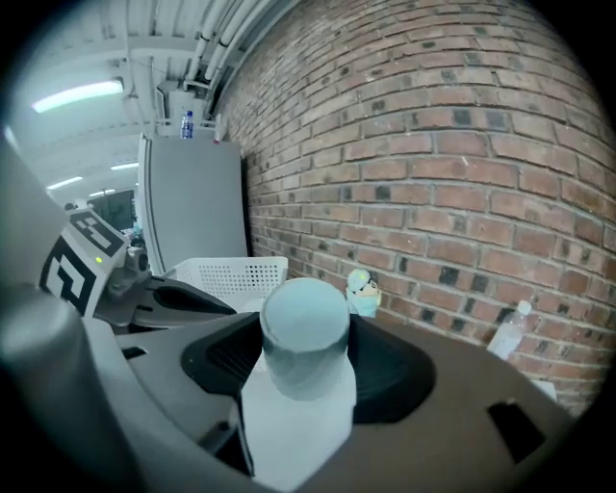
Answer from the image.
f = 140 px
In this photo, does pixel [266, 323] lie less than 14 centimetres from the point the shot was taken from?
yes

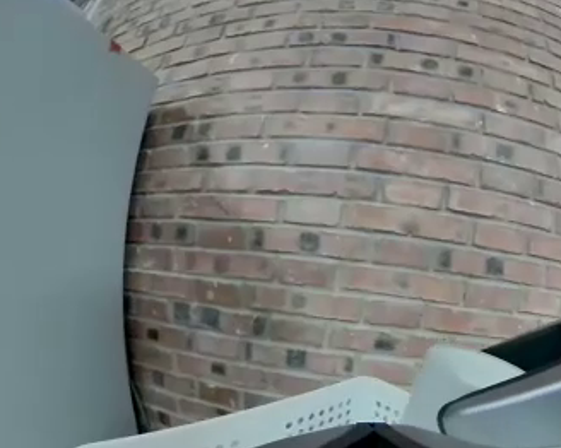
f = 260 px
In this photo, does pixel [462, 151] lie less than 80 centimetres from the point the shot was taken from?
yes

